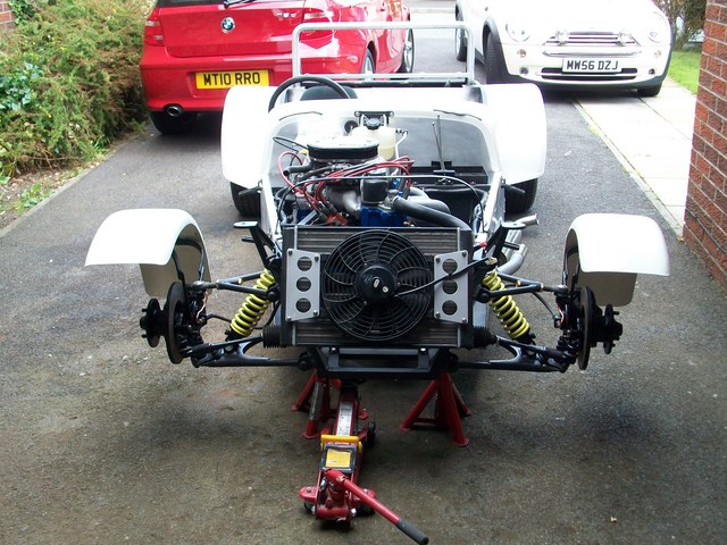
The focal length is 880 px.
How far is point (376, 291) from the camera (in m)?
2.328
